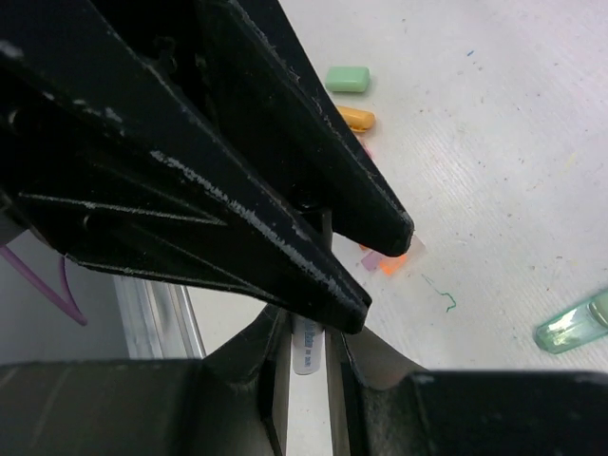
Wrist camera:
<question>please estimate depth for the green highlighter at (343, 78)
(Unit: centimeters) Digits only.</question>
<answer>35.0</answer>
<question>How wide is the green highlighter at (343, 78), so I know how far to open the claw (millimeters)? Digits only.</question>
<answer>23</answer>
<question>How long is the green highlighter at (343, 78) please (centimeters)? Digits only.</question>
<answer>4.3</answer>
